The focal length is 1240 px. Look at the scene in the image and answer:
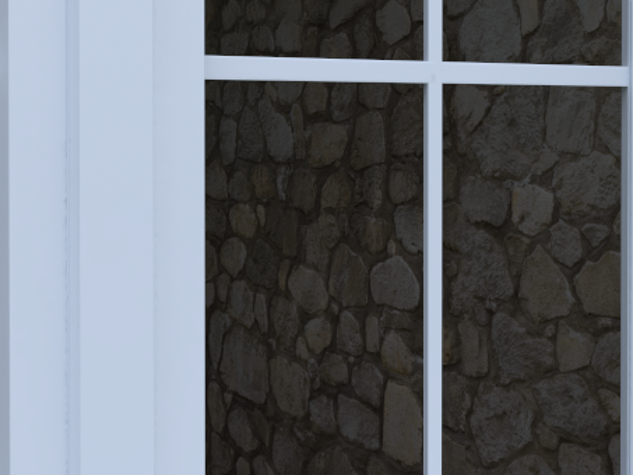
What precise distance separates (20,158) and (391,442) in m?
2.42

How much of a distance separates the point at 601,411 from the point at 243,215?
1.64m

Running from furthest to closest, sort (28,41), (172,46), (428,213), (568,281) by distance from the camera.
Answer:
1. (568,281)
2. (428,213)
3. (172,46)
4. (28,41)

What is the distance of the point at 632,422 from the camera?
1449 millimetres

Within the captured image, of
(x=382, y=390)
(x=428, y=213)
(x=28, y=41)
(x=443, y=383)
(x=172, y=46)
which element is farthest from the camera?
(x=382, y=390)

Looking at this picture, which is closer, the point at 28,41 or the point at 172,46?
the point at 28,41

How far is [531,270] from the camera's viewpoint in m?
2.81

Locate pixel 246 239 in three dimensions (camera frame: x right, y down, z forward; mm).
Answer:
(-227, 6, 4014)

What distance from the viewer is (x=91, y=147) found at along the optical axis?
106cm

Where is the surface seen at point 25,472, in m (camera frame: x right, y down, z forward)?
(-0.25, 0.20, 1.07)

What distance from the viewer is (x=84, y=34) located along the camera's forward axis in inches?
41.1

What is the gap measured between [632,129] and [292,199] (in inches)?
92.8

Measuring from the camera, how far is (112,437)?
1089mm

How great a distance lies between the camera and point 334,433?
3594 millimetres

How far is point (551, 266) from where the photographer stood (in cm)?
276

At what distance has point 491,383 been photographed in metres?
2.95

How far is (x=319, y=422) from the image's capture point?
12.0 feet

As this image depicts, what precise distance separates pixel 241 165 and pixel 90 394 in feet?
9.69

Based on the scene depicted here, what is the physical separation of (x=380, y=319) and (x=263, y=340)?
684 millimetres

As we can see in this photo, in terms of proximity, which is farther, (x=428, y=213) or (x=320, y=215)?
(x=320, y=215)

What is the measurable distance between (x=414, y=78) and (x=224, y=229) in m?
2.90

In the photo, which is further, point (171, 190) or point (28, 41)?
point (171, 190)

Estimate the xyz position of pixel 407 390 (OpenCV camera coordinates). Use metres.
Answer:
(0.23, 0.39, 3.24)
